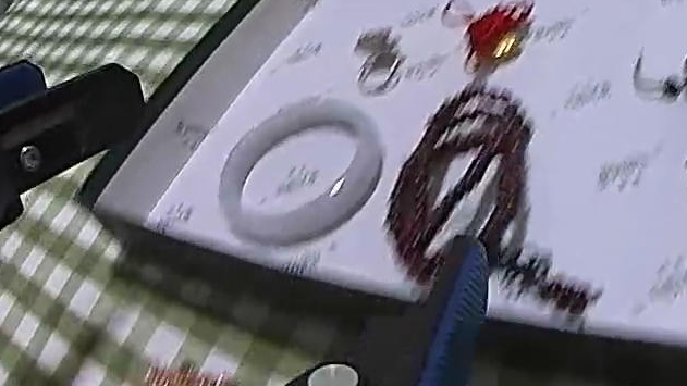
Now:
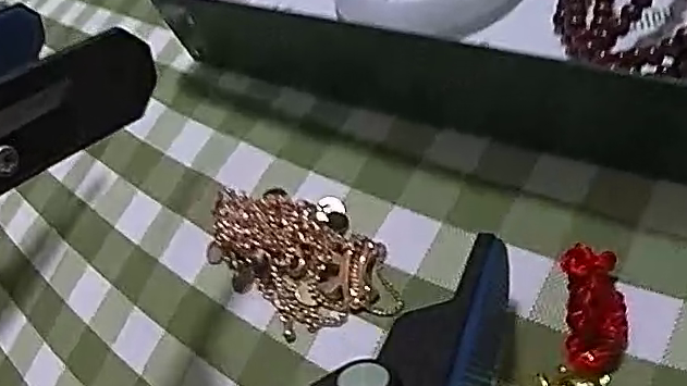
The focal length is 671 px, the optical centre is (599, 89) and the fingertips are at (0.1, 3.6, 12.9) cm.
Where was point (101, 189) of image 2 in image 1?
[57, 359]
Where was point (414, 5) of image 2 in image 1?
[284, 210]
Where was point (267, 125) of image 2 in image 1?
[178, 308]
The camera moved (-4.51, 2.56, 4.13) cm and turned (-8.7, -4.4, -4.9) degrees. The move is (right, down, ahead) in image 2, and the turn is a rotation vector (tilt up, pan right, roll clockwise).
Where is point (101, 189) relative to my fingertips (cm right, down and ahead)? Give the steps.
In image 1: (57, 359)
Lens distortion: too large to triangulate
Depth ≈ 16.6 cm
Right of the camera ≈ -15.7 cm
Down from the camera ≈ 3.1 cm
Offset = (right, down, depth) − fingertips = (-15.7, 3.1, 16.6) − (0.1, 3.6, 12.9) = (-15.8, -0.5, 3.7) cm
Would the fingertips close on that exact spot? no
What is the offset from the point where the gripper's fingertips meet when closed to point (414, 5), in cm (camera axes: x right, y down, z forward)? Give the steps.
In image 1: (284, 210)
Lens distortion: too large to triangulate
Depth ≈ 18.2 cm
Right of the camera ≈ -5.2 cm
Down from the camera ≈ -2.4 cm
Offset = (right, down, depth) − fingertips = (-5.2, -2.4, 18.2) − (0.1, 3.6, 12.9) = (-5.3, -6.0, 5.3) cm
Would the fingertips close on that exact spot? no
